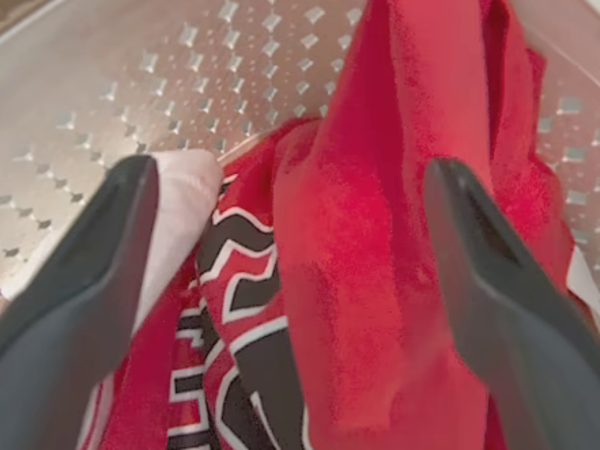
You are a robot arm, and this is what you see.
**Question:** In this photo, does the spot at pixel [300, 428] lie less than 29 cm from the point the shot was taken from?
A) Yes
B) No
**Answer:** A

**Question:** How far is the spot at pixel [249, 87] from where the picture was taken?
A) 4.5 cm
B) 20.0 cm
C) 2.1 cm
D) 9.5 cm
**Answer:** B

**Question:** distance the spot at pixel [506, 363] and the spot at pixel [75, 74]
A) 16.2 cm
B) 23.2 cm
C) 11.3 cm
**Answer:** C

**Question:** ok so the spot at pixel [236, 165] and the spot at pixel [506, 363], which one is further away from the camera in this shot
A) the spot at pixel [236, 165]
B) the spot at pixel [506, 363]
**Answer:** A

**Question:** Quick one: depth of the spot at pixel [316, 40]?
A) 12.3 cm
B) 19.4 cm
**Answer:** B

